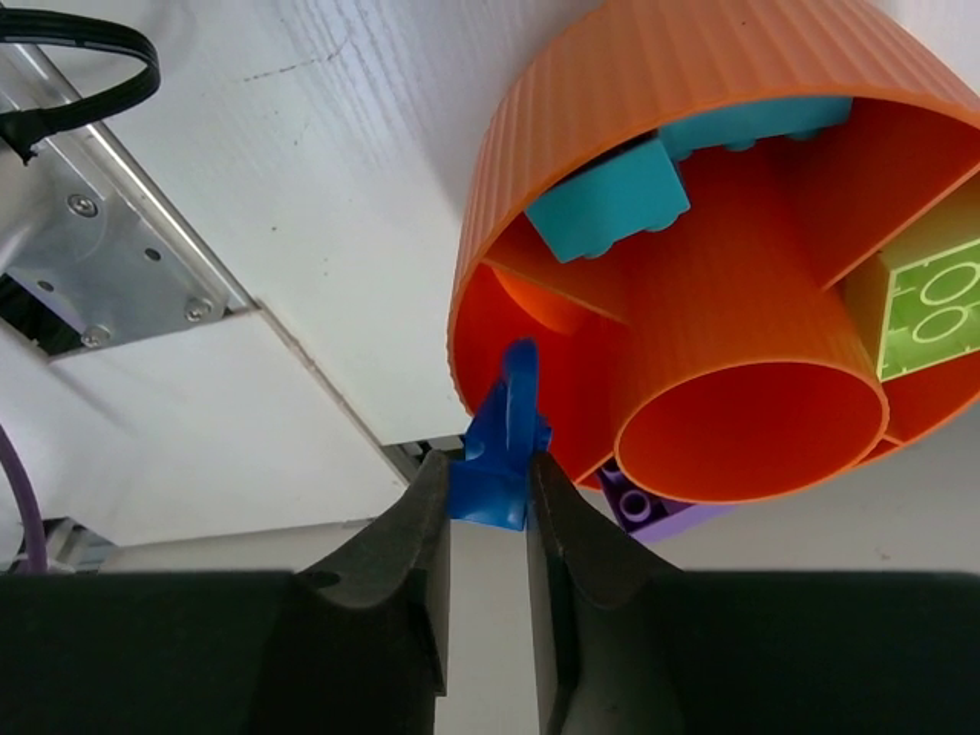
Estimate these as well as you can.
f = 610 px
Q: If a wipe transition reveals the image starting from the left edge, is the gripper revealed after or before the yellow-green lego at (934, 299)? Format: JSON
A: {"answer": "before"}
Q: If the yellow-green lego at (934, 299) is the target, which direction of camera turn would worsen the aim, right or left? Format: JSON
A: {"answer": "left"}
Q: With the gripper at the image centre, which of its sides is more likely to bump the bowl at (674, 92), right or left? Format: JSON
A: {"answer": "right"}
